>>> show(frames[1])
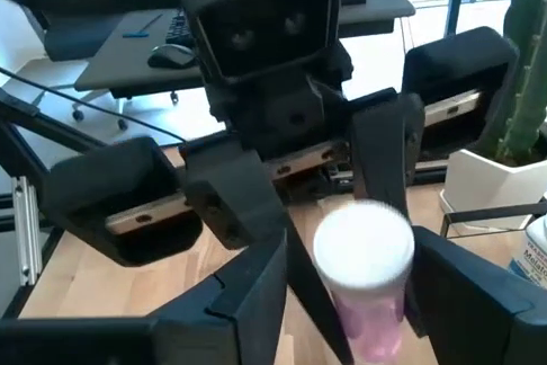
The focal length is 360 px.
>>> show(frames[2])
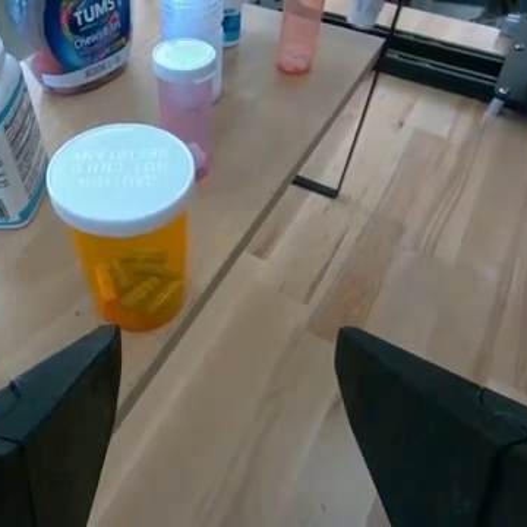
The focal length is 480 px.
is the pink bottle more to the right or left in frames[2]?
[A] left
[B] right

A

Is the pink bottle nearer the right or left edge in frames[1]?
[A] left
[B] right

B

